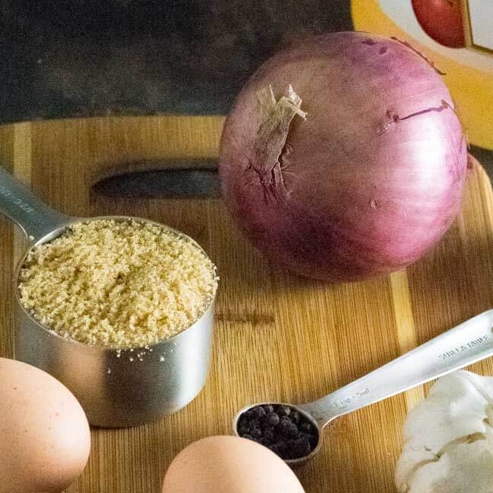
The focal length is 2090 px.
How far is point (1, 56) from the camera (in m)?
0.897
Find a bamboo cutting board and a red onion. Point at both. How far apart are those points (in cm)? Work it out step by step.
Bamboo cutting board: pixel (135, 462), depth: about 72.0 cm
Red onion: pixel (344, 156), depth: about 72.3 cm
Difference in the image plane: about 12.8 cm
Depth difference = 72.3 - 72.0 = 0.3 cm
Straight-line distance = sqrt(difference in the image plane^2 + depth difference^2) = sqrt(12.8^2 + 0.3^2) = 12.8 cm
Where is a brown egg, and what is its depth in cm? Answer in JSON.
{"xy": [4, 427], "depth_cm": 66.9}
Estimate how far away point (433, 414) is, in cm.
70.3
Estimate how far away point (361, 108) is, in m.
0.725
